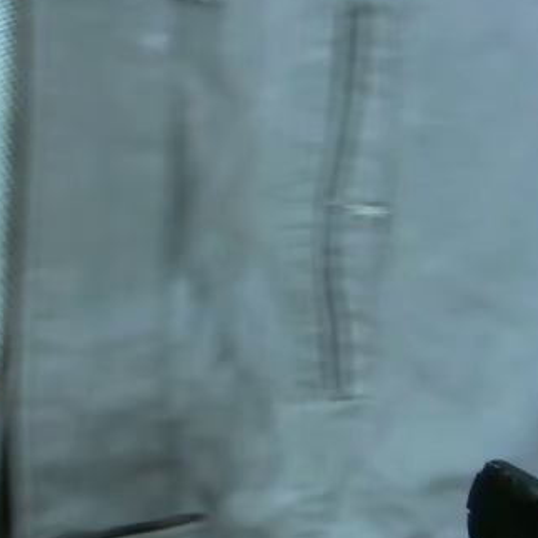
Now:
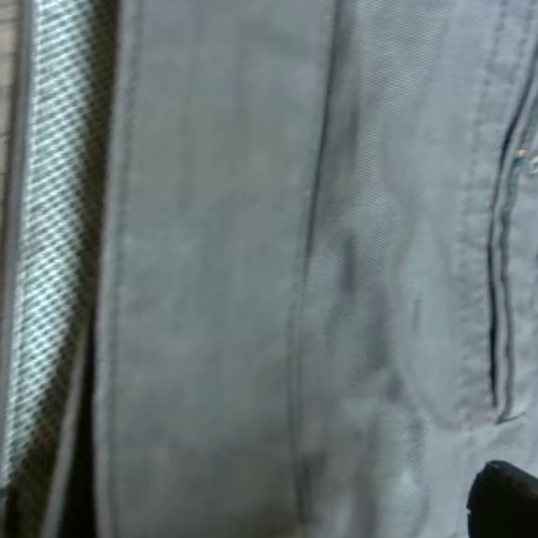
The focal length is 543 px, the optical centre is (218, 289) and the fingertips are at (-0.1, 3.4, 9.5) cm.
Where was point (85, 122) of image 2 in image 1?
[8, 199]
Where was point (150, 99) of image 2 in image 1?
[48, 182]
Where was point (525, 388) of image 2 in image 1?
[362, 376]
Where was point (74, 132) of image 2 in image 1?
[0, 205]
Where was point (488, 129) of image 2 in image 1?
[305, 187]
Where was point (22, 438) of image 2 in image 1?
out of view
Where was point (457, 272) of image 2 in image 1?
[288, 289]
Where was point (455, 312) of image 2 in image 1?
[287, 317]
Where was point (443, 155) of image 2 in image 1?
[268, 207]
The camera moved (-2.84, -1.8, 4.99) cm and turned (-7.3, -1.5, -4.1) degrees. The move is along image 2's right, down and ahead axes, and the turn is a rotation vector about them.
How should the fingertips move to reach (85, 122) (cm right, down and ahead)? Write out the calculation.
Match in image 1: (8, 199)
Lens distortion: small
Without the rotation = (8, 199) rotated by (7.3, 1.5, 4.1) degrees = (27, 112)
Shift in x = 27 - 85 = -58 px
Pixels from centre = 27 - 218 = -191 px
Depth = (focal length × move right - pixels from centre × move ahead) / shift = (543 × (-2.84) - (-191) × 4.99) / (-58) = (-1542.12 - (-953.09)) / (-58) = -589.03 / (-58) = 10.2 cm
Right of the camera = (x - centre x) × depth / focal length = (85 - 218) × 10.2 / 543 = -2.5 cm
Down from the camera = (y - centre y) × depth / focal length = (122 - 289) × 10.2 / 543 = -3.1 cm
From the fingertips = (right, down, depth) - fingertips = (-2.5, -3.1, 10.2) - (-0.1, 3.4, 9.5) = (-2.4, -6.5, 0.7) cm
Between the fingers? no
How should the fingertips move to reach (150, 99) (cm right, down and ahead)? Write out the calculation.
Match in image 1: (48, 182)
Lens distortion: small
Without the rotation = (48, 182) rotated by (7.3, 1.5, 4.1) degrees = (69, 97)
Shift in x = 69 - 150 = -81 px
Pixels from centre = 69 - 218 = -149 px
Depth = (focal length × move right - pixels from centre × move ahead) / shift = (543 × (-2.84) - (-149) × 4.99) / (-81) = (-1542.12 - (-743.51)) / (-81) = -798.61 / (-81) = 9.9 cm
Right of the camera = (x - centre x) × depth / focal length = (150 - 218) × 9.9 / 543 = -1.2 cm
Down from the camera = (y - centre y) × depth / focal length = (99 - 289) × 9.9 / 543 = -3.5 cm
From the fingertips = (right, down, depth) - fingertips = (-1.2, -3.5, 9.9) - (-0.1, 3.4, 9.5) = (-1.1, -6.9, 0.4) cm
Between the fingers? no
